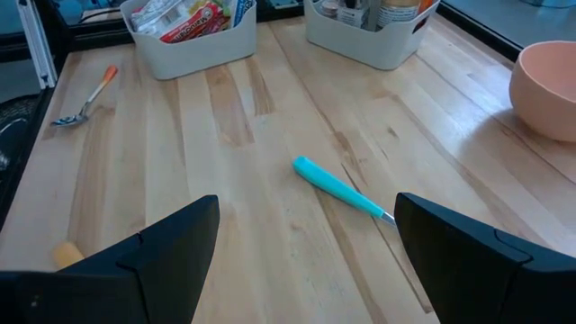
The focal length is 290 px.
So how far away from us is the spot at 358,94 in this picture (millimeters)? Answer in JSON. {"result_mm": 433}
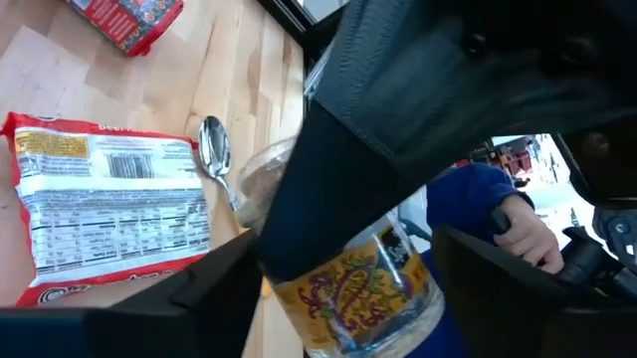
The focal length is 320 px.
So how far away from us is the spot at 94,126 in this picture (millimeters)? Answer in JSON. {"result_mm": 216}
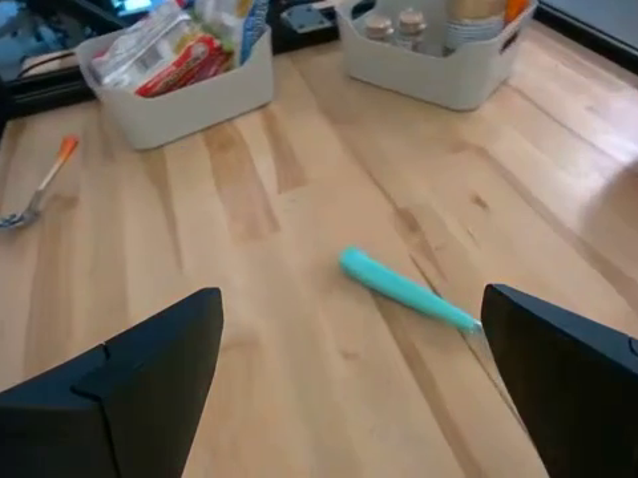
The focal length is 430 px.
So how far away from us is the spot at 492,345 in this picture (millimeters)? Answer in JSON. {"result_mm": 103}
